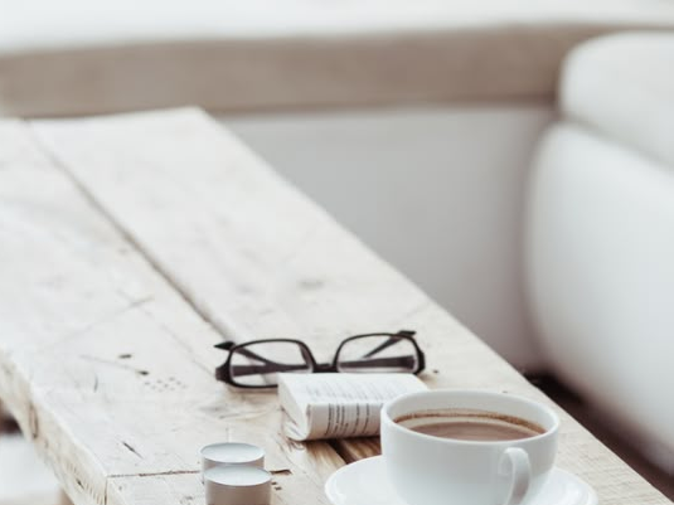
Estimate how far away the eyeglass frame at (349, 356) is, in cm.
229.9
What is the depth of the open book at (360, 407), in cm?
221.3
